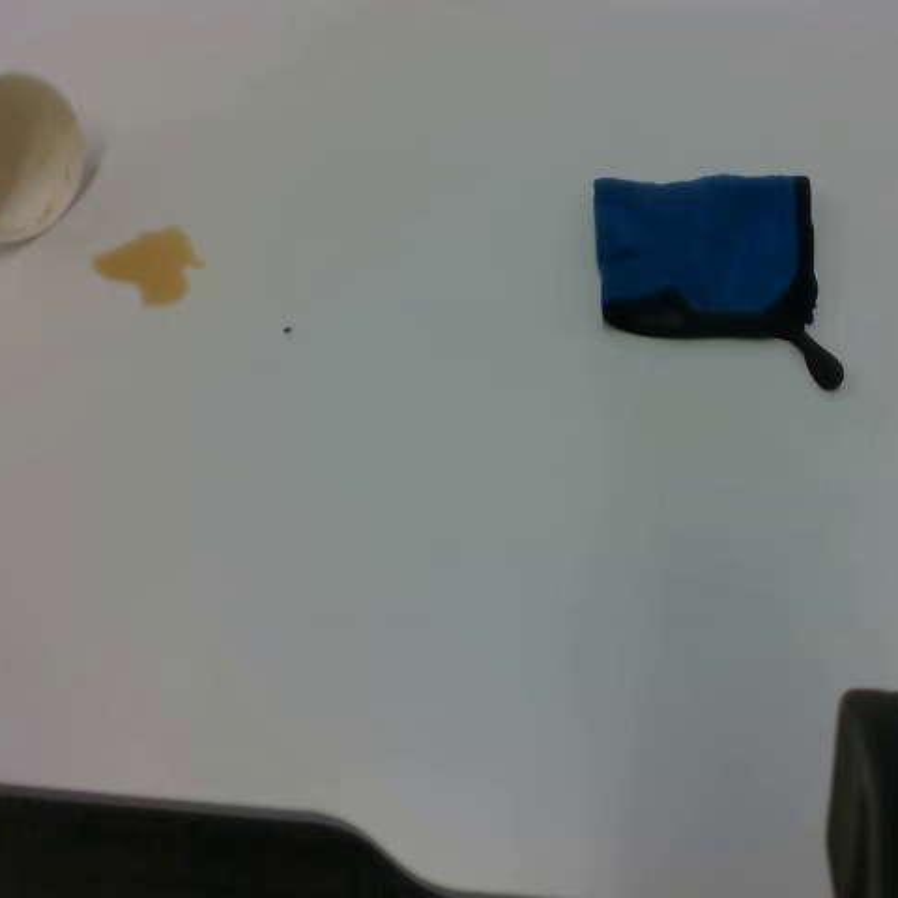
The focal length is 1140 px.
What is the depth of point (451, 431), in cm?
55.9
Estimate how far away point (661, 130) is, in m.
0.665
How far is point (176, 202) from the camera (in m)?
0.635
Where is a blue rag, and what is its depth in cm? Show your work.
Position in the image: (706, 257)
Opposite edges: (602, 285), (813, 281)
Size in pixels = √((813 − 602)² + (285 − 281)²) = 211 px
True size ≈ 10.9 cm
Distance = focal length × true size ÷ size in pixels = 1140 × 10.9 ÷ 211 = 58.9 cm
